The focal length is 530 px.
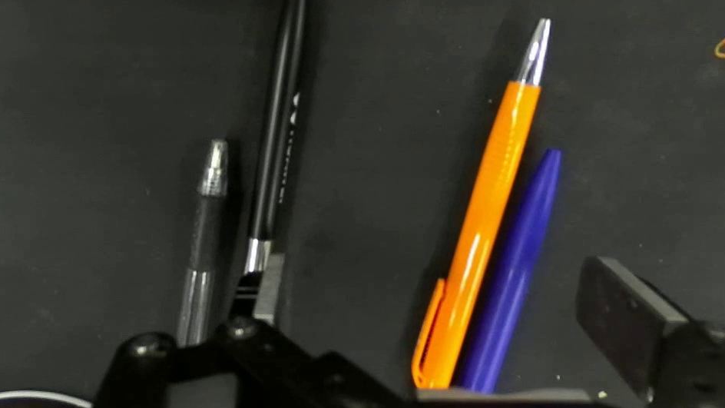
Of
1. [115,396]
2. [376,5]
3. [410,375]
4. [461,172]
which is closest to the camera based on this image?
[115,396]

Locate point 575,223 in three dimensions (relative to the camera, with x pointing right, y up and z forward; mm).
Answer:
(69, -7, 175)

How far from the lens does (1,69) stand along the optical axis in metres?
0.14

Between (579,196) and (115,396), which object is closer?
(115,396)

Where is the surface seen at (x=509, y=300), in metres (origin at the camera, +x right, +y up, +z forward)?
(0.048, -0.032, 0.175)

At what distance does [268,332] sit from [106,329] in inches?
3.60

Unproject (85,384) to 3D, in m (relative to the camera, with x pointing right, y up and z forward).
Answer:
(-0.098, -0.064, 0.180)

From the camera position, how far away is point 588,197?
17.2 cm

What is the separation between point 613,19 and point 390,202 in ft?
0.26

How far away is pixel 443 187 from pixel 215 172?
2.73 inches

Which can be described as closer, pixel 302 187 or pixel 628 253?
pixel 302 187

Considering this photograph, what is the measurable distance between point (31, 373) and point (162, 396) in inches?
4.69

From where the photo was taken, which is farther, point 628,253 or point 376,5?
point 628,253

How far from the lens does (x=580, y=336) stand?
7.61 inches

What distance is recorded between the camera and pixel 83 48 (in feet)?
0.45

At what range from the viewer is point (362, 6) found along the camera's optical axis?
0.14 meters

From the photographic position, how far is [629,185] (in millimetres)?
172

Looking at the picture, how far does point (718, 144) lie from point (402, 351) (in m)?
0.12

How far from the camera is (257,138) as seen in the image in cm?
15.3

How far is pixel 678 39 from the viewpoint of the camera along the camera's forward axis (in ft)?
0.51

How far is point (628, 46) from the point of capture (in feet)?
0.51

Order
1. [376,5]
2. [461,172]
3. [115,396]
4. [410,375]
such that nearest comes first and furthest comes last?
[115,396]
[376,5]
[461,172]
[410,375]

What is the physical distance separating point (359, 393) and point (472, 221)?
0.09m
